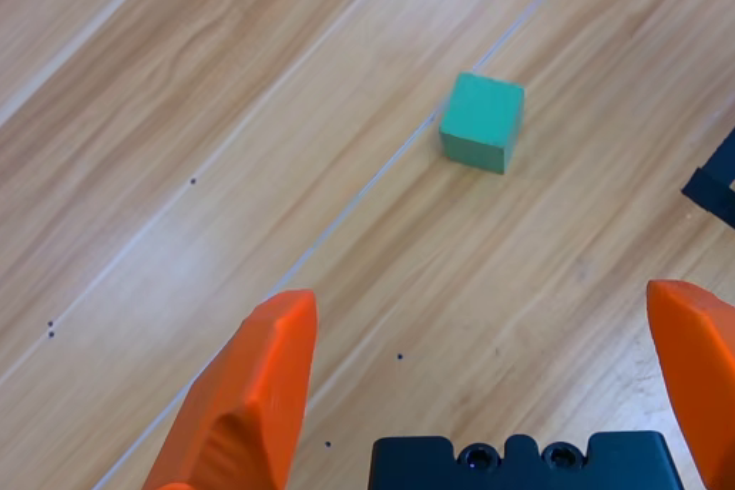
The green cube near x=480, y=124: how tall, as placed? 0.041 m
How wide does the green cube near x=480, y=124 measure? 0.043 m
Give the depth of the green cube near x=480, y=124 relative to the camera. 0.322 m
